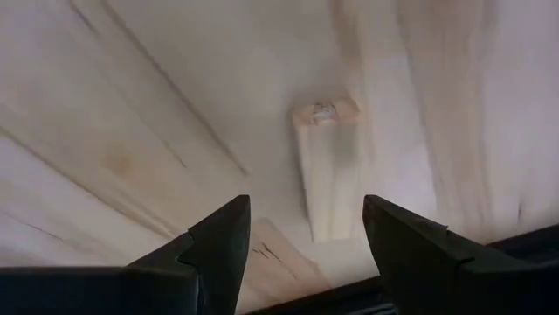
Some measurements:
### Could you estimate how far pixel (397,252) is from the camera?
~8.1 centimeters

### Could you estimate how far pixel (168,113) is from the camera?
~11.1 centimeters

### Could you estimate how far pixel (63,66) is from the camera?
~9.6 centimeters

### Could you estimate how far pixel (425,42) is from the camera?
~10.0 centimeters

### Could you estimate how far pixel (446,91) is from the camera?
~11.3 centimeters

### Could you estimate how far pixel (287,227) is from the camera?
~16.4 centimeters

